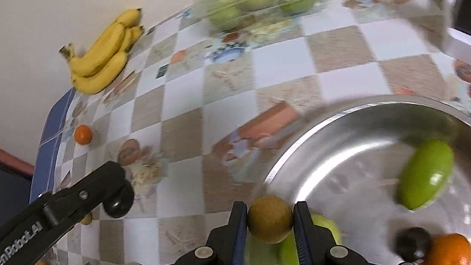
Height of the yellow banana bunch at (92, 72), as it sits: 72 mm
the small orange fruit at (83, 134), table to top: 31 mm
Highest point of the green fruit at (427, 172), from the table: 34 mm
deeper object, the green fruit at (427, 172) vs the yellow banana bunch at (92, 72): the yellow banana bunch
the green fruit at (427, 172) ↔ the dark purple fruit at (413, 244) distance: 51 mm
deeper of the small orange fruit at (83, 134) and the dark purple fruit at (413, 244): the small orange fruit
